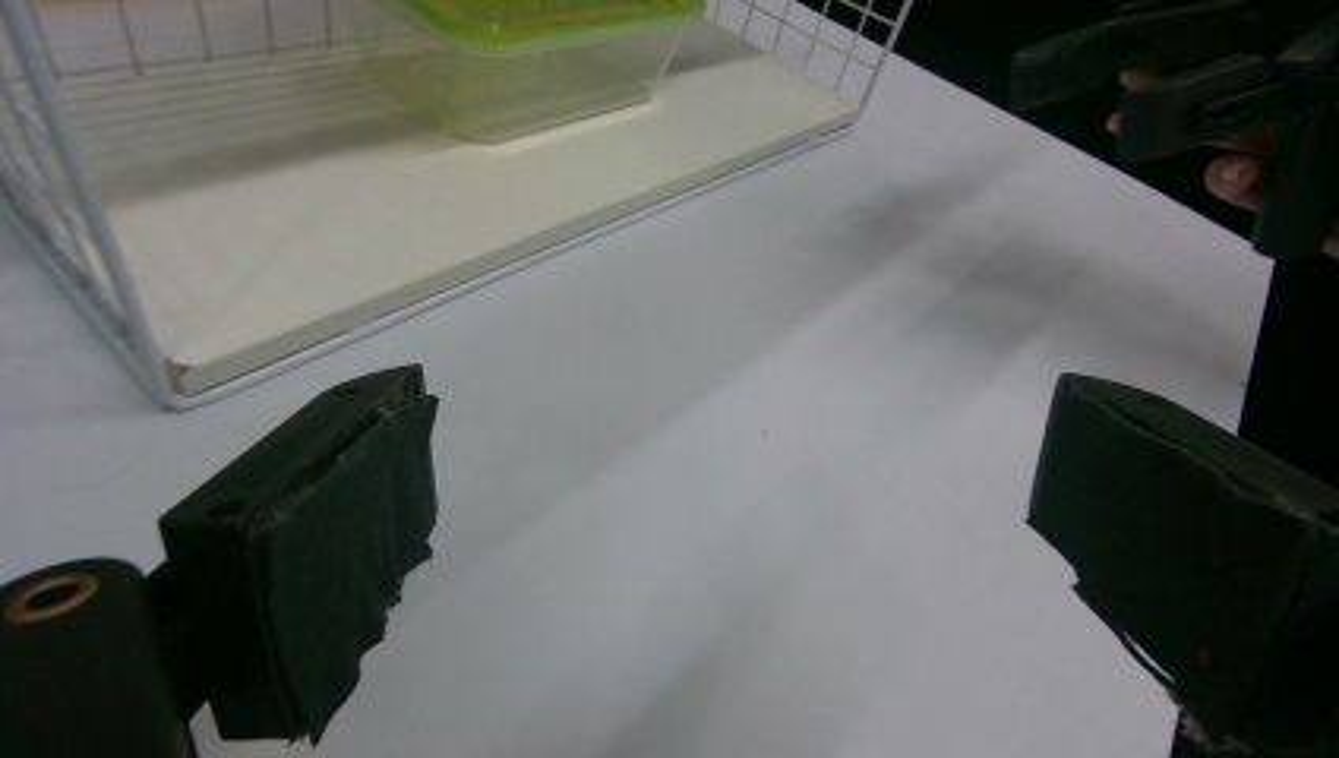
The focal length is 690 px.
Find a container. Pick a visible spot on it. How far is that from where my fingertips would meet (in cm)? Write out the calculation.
Where the fingertips would meet: pixel (728, 425), depth ≈ 11.4 cm
Container: pixel (538, 61), depth ≈ 27.8 cm
Forward = object depth - fingertip depth = 27.8 - 11.4 = 16.4 cm
Right of the fingertips ≈ -6.3 cm
Down from the fingertips ≈ -13.7 cm
Distance = √(forward² + right² + down²) = √(16.4² + (-6.3)² + (-13.7)²) = 22.3 cm
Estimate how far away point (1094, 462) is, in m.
0.083
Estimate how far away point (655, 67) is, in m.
0.340
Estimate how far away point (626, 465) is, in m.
0.210
